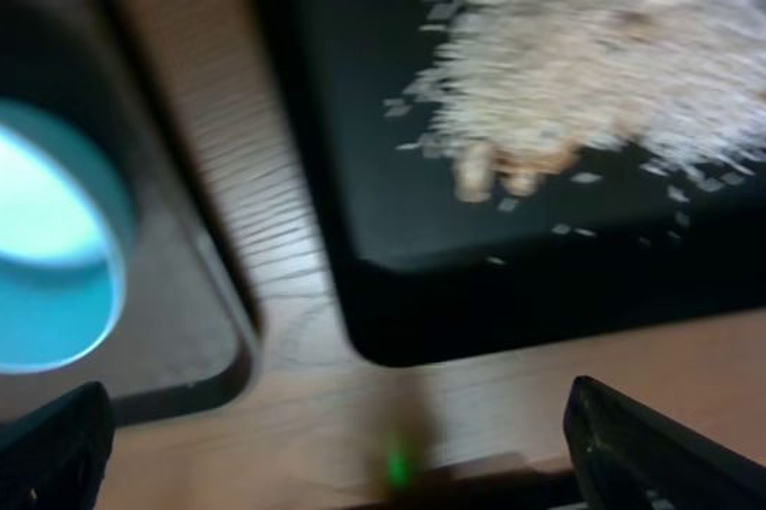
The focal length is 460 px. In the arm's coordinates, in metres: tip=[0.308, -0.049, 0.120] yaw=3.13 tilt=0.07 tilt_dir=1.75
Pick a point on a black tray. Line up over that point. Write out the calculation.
Black tray: at (519, 284)
Spot straight below the gripper: (326, 192)
Error right in the picture ≈ 0.097 m
Error up in the picture ≈ -0.048 m
Picture right, in the arm's axes = (cos(yaw), sin(yaw)) = (cos(3.13), sin(3.13)) = (-1.000, 0.012)
Picture up, in the arm's axes = (-sin(yaw), cos(yaw)) = (-0.012, -1.000)
Move = error right * picture right + error up * picture up = 0.097 * (-1.000, 0.012) + (-0.048) * (-0.012, -1.000) = (-0.096, 0.049) m
New position = tip + move = (0.308, -0.049) + (-0.096, 0.049) = (0.212, 0.000) m
Distance to move = sqrt((-0.096)^2 + 0.049^2) = 0.108 m
Lined up to begin with (within 0.02 m)? 0.108 >= 0.02, so no
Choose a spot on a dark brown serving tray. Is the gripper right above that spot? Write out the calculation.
Dark brown serving tray: at (206, 370)
Spot straight below the gripper: (326, 192)
Error right in the picture ≈ -0.071 m
Error up in the picture ≈ -0.115 m
Picture right, in the arm's axes = (cos(yaw), sin(yaw)) = (cos(3.13), sin(3.13)) = (-1.000, 0.012)
Picture up, in the arm's axes = (-sin(yaw), cos(yaw)) = (-0.012, -1.000)
Move = error right * picture right + error up * picture up = -0.071 * (-1.000, 0.012) + (-0.115) * (-0.012, -1.000) = (0.072, 0.114) m
New position = tip + move = (0.308, -0.049) + (0.072, 0.114) = (0.380, 0.065) m
Distance to move = sqrt(0.072^2 + 0.114^2) = 0.135 m
Lined up (within 0.02 m)? 0.135 >= 0.02, so no
